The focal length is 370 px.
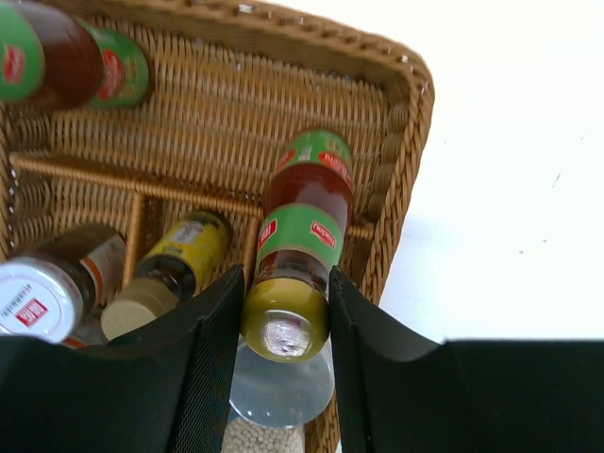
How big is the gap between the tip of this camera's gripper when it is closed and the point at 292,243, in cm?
1.6

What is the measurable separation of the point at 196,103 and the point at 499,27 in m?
0.24

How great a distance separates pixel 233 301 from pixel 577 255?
0.35 metres

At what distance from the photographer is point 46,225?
0.31m

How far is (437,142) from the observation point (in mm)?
306

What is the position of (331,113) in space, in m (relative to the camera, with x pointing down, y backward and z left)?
(-0.094, -0.292, -0.023)

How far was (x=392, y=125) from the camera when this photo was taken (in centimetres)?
27.9

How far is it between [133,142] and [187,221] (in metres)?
0.09

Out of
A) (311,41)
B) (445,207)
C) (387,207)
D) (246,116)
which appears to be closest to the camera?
(311,41)

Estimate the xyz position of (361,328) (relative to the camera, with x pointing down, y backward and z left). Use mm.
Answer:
(22, -85, -14)

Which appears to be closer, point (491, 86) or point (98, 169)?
point (98, 169)

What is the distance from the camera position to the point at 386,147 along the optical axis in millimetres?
285

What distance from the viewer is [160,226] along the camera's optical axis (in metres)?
0.31

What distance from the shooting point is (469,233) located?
33.0 cm

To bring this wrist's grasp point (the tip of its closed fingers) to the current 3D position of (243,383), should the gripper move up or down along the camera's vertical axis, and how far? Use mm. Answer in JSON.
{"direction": "down", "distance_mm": 60}

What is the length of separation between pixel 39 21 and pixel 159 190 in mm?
113

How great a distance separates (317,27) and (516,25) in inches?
6.58

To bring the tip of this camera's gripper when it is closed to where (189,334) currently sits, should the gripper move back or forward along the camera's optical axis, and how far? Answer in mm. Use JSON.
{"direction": "back", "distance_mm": 70}

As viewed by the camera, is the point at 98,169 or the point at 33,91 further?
the point at 98,169

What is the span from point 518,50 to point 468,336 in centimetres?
25.6

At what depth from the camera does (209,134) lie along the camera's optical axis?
29.6cm

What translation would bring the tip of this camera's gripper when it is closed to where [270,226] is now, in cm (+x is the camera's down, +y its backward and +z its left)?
(-1.9, -3.0, 0.9)

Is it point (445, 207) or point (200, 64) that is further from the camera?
point (445, 207)

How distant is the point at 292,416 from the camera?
0.19 meters

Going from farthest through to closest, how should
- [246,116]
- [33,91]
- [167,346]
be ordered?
[246,116], [33,91], [167,346]

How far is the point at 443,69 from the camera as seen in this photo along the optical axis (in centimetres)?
29.0

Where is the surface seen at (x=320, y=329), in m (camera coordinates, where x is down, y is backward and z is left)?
(0.035, -0.132, -0.006)
